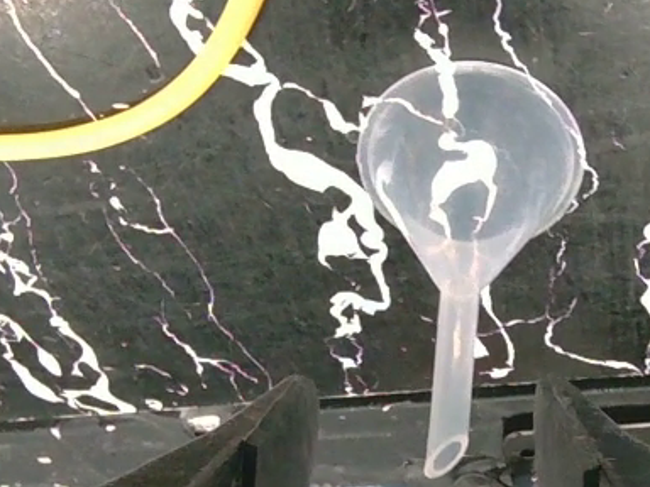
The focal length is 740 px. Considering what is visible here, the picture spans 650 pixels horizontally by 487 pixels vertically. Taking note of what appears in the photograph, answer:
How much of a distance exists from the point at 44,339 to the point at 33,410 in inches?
2.05

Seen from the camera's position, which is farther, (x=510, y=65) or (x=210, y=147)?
(x=210, y=147)

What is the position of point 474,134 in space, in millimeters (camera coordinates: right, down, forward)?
(42, -30, 202)

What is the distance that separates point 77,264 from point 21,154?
0.047 metres

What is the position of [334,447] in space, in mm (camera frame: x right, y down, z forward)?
(5, 88, 316)

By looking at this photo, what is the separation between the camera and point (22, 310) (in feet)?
0.944

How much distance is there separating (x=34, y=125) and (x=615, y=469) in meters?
0.196

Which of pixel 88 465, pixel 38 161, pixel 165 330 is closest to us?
pixel 38 161

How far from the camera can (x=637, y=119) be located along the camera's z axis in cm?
18.9

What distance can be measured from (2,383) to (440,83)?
22.8 centimetres

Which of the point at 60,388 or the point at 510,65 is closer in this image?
the point at 510,65

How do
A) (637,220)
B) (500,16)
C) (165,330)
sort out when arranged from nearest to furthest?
1. (500,16)
2. (637,220)
3. (165,330)

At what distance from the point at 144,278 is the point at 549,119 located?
0.147 metres

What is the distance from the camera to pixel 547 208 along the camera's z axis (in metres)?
0.212

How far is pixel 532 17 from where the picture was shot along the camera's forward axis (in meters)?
0.177

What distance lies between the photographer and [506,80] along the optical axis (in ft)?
0.622

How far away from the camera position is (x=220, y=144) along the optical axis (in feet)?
0.727

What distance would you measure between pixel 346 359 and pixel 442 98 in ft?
0.379

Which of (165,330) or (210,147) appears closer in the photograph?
(210,147)

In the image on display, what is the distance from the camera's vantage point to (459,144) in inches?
8.08

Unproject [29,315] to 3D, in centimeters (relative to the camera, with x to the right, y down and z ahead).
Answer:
(-10.5, 2.7, 28.9)

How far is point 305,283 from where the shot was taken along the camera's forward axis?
25.3cm

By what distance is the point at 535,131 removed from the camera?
0.645ft
